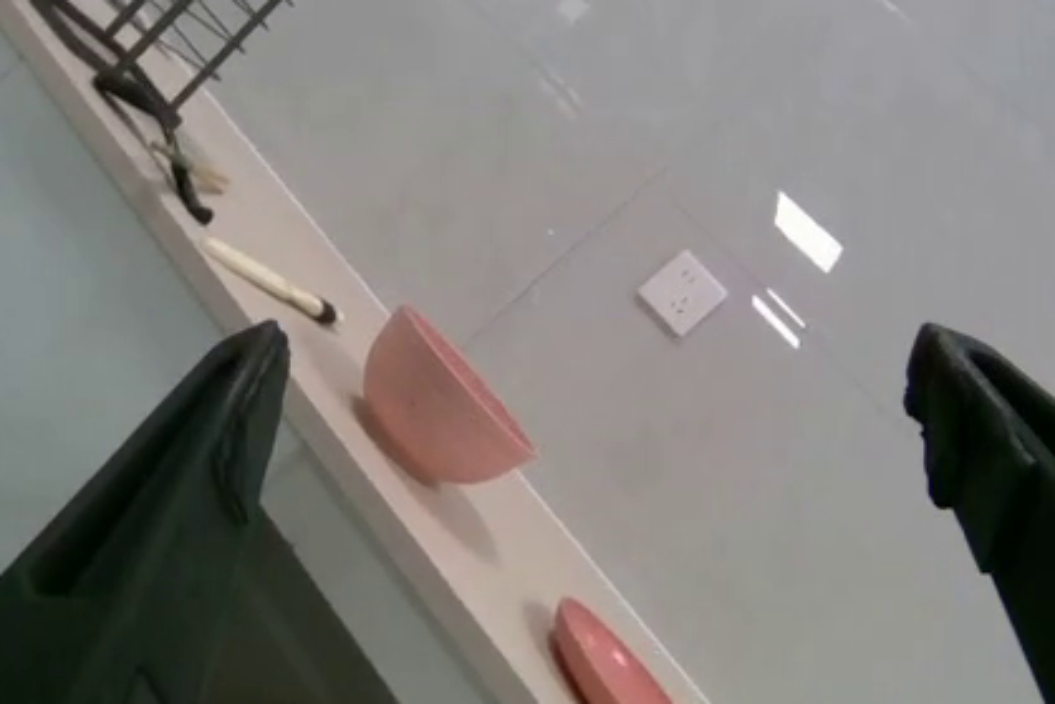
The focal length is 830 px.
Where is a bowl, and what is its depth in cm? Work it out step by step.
Location: (437, 399)
Endpoints: (371, 341), (488, 480)
Apparent size = sqrt((488 - 371)**2 + (480 - 341)**2) = 182 px
True size ~ 12.8 cm
Distance = focal length * true size / apparent size = 830 * 12.8 / 182 = 58.4 cm
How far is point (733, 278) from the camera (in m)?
1.078
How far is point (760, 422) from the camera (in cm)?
103.7
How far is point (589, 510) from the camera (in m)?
1.071
